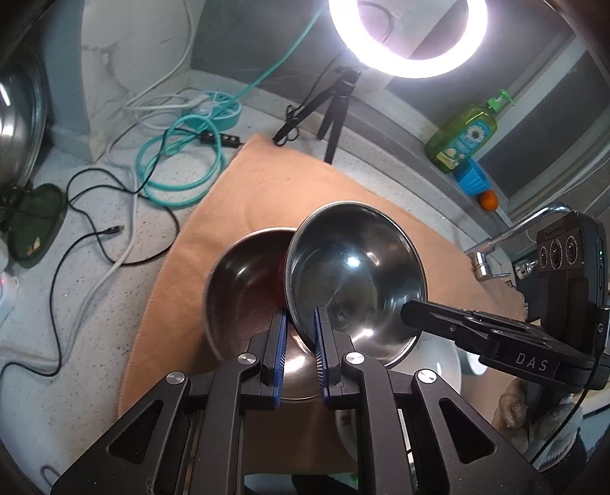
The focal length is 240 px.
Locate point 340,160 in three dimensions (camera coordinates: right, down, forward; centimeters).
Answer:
(8.2, -19.5, 46.2)

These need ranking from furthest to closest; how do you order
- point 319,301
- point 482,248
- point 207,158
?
point 482,248
point 207,158
point 319,301

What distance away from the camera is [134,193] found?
0.240 meters

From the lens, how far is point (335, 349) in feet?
0.278

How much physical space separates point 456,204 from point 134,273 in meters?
0.700

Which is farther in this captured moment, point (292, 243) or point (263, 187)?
point (263, 187)

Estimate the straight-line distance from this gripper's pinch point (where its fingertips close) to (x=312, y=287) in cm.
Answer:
3.3

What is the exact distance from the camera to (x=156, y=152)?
0.979 feet

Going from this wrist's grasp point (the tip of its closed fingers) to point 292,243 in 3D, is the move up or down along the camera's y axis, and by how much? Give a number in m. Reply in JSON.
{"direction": "up", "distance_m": 0.040}

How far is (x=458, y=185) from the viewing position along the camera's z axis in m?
0.506

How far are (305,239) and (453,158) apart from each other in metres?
0.508

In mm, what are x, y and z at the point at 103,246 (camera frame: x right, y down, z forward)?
(-245, -8, 215)

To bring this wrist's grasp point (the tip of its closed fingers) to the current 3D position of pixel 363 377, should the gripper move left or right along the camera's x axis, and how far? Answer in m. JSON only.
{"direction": "right", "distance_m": 0.021}

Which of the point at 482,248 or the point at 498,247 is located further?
the point at 498,247

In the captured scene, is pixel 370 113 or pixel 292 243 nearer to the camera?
pixel 292 243

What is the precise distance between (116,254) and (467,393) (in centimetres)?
59.8

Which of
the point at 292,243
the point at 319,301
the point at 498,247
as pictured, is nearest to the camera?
the point at 292,243

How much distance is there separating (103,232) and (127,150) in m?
0.161

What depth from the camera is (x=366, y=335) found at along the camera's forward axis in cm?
16.2

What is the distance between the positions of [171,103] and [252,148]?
0.246m

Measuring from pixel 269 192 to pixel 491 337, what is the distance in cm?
28.7

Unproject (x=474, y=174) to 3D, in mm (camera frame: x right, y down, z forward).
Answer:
(442, -200, 455)

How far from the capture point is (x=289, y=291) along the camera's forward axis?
11.7cm

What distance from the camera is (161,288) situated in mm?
197

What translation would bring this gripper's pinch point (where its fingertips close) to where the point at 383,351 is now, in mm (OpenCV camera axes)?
(58, 34, 16)

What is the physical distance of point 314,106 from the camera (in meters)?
0.321

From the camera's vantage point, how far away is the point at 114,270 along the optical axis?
0.191 meters
